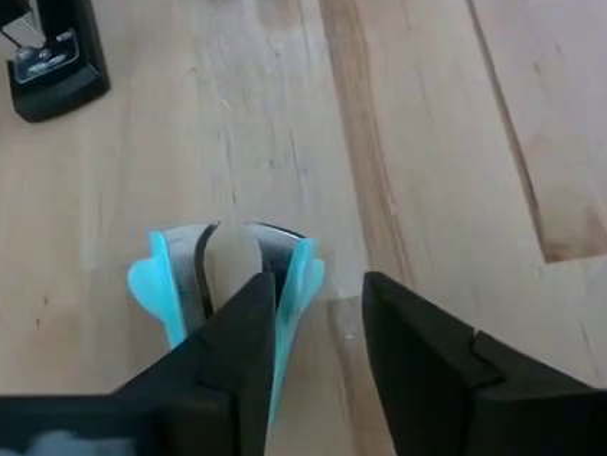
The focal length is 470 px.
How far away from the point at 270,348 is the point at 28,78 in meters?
0.128

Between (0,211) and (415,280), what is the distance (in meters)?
0.135

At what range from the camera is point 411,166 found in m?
0.133

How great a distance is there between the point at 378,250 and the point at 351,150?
3.0cm

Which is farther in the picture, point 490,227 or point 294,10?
point 294,10

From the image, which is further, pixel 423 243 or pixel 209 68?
pixel 209 68

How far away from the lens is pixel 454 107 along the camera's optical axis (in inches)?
5.31

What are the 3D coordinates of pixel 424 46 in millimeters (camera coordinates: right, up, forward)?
(36, 54, 141)

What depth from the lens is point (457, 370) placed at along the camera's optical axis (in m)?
0.065

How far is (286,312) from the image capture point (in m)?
0.121

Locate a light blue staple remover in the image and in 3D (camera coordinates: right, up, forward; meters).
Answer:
(183,267), at (-0.033, -0.011, 0.128)

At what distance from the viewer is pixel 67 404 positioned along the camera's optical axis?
3.5 centimetres

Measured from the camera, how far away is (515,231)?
0.124 metres

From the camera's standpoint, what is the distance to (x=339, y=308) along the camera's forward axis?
0.127 meters

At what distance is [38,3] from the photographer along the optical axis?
0.516 feet

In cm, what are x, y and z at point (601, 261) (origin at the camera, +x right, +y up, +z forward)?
(7.4, -0.8, 11.9)

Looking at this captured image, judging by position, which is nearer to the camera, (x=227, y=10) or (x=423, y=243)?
(x=423, y=243)

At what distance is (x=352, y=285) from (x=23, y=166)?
118 mm
